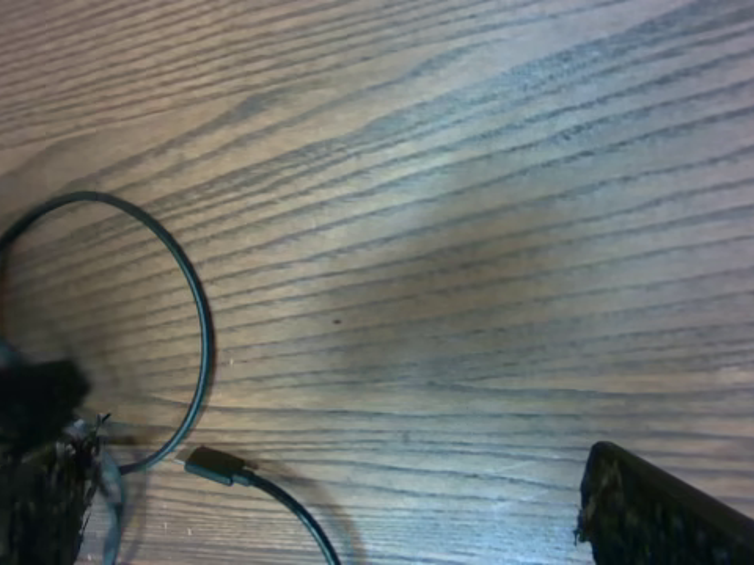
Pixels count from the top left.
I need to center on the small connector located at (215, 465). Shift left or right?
left
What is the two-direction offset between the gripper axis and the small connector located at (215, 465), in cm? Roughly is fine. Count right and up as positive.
-6, -9
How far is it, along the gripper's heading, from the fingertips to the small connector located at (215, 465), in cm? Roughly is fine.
10
